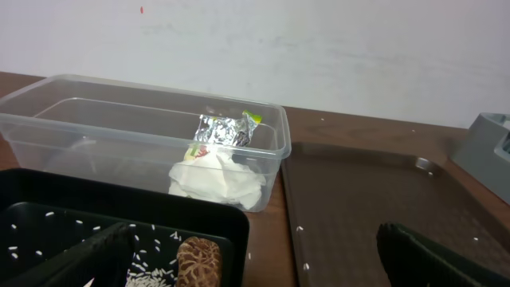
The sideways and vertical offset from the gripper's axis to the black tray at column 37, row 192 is 9.3 inches to the left and 3.8 inches down.
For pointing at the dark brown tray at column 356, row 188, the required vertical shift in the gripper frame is down.
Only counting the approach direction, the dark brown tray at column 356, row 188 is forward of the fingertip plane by 9.9 inches.
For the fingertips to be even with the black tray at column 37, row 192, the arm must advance 6.1 inches.
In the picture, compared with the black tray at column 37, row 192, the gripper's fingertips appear lower.
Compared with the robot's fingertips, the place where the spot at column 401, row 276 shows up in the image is lower.
